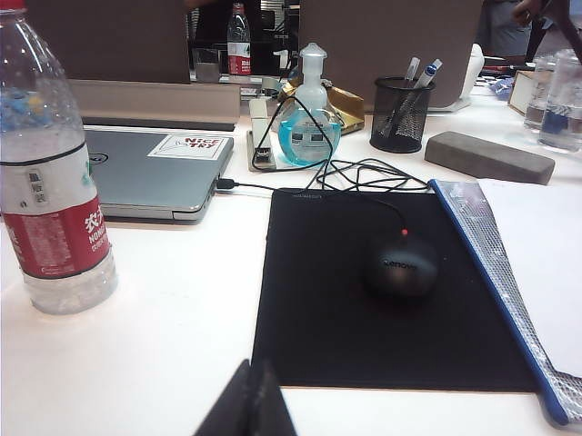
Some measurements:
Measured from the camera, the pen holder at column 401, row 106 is 24.6in away.
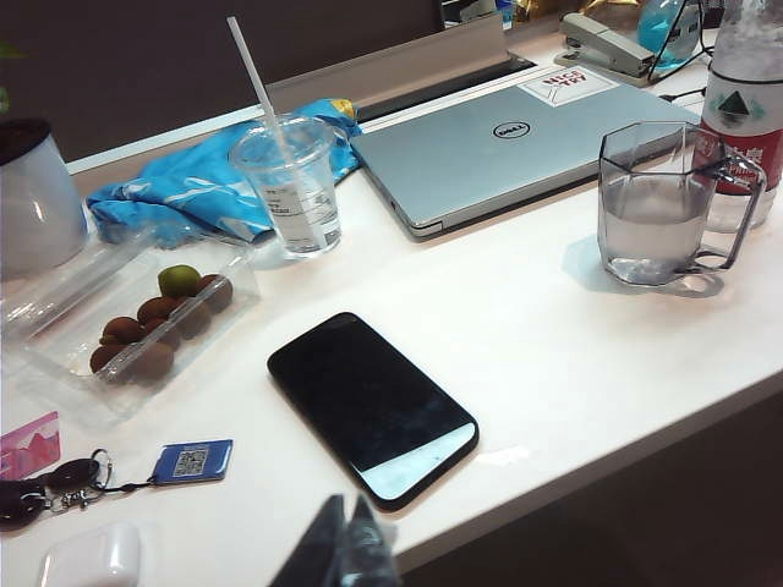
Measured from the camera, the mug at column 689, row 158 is 16.1in away.
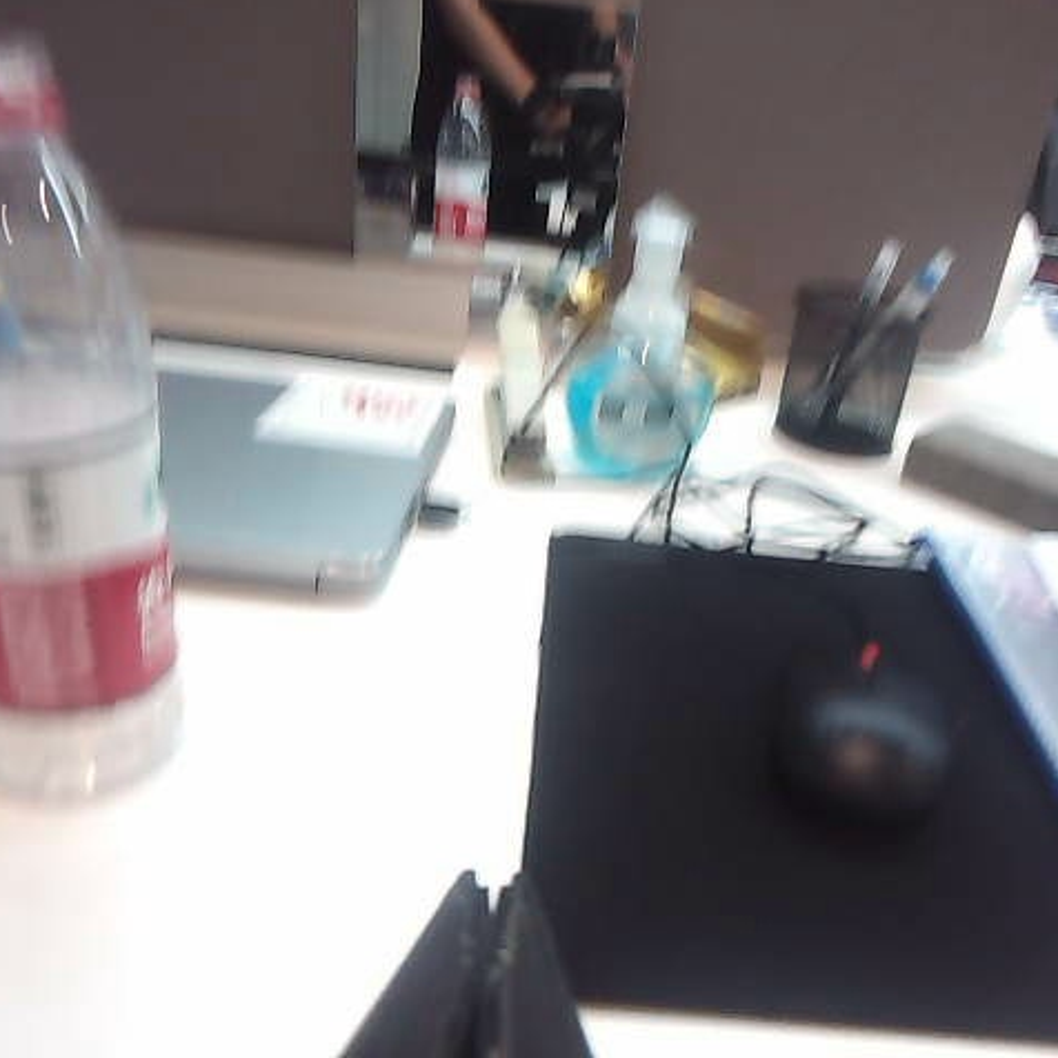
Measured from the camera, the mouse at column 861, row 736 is 13.7in away.
